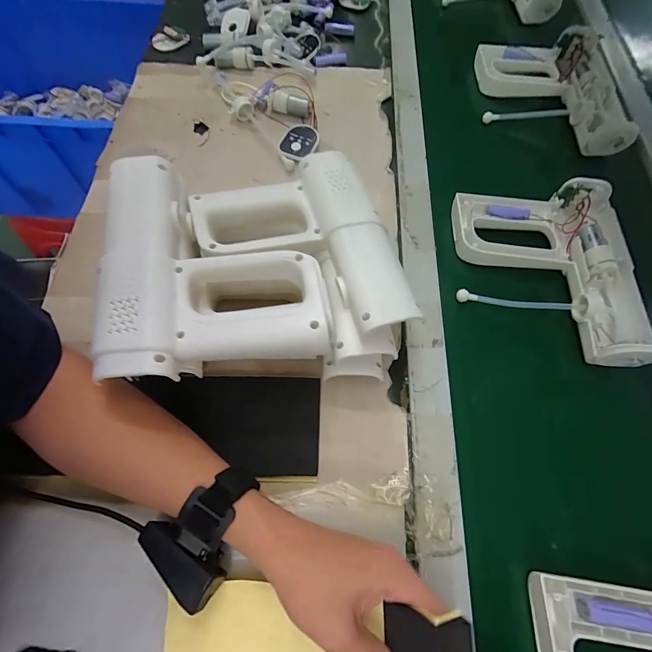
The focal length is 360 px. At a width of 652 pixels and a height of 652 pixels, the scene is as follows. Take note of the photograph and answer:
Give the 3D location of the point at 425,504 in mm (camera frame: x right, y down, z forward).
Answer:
(88, 159, 318)

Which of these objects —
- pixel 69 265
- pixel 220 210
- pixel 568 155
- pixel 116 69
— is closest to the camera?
pixel 220 210

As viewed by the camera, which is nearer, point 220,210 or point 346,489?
point 346,489

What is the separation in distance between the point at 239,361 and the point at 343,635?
0.751ft

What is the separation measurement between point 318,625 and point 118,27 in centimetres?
110.5

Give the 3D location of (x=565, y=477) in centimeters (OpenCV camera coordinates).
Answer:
(28.9, 18.4, 43.2)

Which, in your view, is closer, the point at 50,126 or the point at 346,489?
the point at 346,489

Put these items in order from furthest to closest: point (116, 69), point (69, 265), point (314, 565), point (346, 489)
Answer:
point (116, 69)
point (69, 265)
point (346, 489)
point (314, 565)

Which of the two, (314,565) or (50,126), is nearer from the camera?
(314,565)

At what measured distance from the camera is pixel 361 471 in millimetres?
331

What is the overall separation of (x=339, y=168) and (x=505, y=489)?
1.441 feet

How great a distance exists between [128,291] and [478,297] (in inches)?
13.76

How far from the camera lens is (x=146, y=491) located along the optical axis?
0.893 ft

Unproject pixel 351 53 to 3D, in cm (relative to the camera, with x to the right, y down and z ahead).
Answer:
(4.2, -45.5, 59.5)

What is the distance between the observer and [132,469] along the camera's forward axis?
275 mm

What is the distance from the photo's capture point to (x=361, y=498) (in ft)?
1.045

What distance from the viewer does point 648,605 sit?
0.276 meters

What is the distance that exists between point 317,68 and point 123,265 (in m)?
0.465

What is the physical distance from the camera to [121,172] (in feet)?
1.060

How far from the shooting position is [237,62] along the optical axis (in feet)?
1.835

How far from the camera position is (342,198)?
350 mm

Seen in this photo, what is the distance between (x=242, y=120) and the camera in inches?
20.46

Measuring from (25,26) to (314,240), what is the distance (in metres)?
1.043
